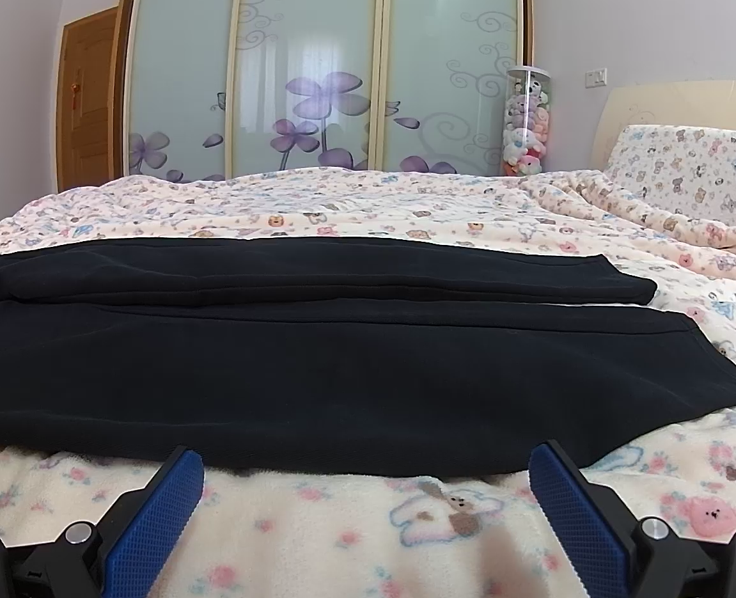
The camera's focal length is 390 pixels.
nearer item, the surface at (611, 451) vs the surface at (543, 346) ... The surface at (611, 451).
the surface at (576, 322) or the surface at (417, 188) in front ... The surface at (576, 322).
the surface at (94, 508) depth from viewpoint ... 10.4 centimeters.
